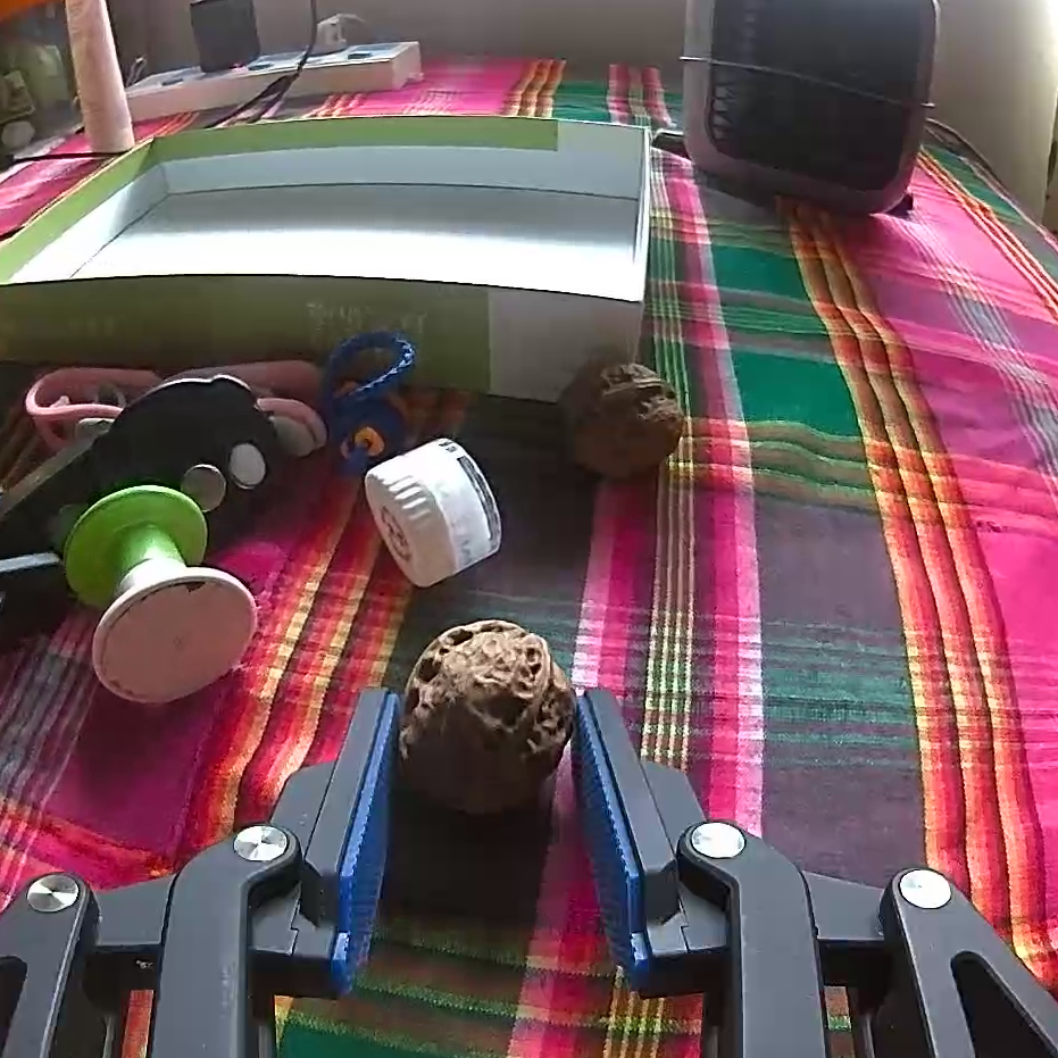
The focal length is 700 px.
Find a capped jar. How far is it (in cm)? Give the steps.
Location: (434, 511)
Edges: (407, 451), (462, 571)
Apparent span = sqrt((462 - 407)^2 + (571 - 451)^2) = 132 px
True span: about 2.6 cm
Depth = focal length * true span / apparent span = 700 * 2.6 / 132 = 13.8 cm
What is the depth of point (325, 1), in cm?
52.4
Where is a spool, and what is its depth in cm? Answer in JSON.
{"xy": [156, 591], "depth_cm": 11.2}
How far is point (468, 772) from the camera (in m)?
0.101
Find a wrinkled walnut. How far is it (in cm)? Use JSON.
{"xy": [482, 716], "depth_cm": 10.1}
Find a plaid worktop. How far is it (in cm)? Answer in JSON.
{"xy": [997, 625], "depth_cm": 13.5}
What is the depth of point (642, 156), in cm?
25.1
